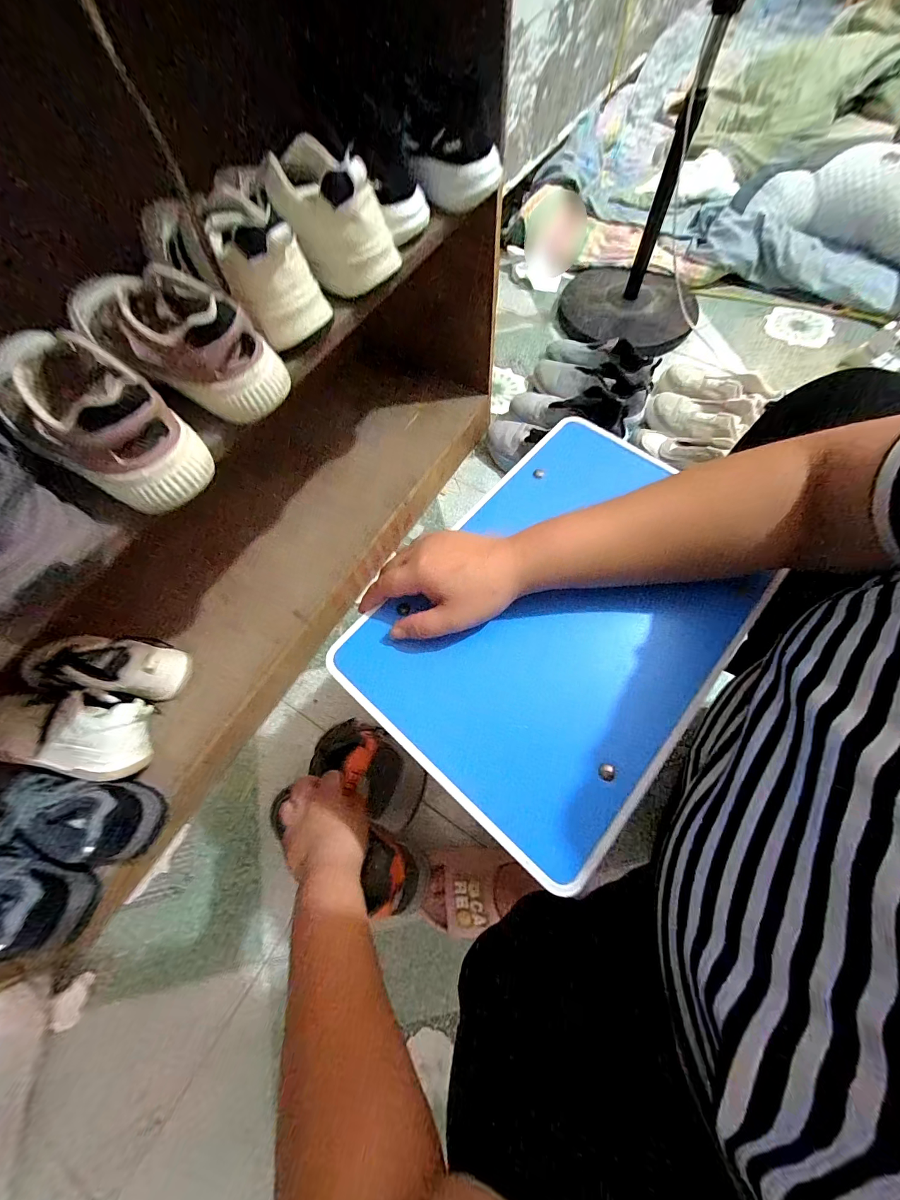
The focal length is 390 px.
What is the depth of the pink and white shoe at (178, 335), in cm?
37.2
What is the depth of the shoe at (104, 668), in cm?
62.4
